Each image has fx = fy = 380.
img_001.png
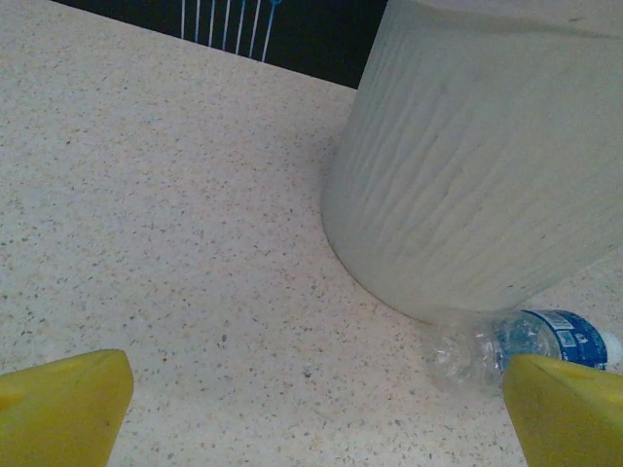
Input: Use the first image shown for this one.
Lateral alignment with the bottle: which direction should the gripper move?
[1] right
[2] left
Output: [1]
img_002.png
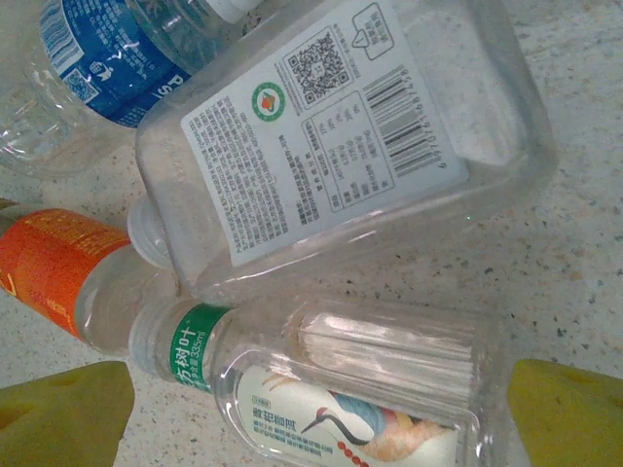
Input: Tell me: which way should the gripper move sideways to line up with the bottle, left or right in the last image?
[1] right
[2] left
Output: [2]
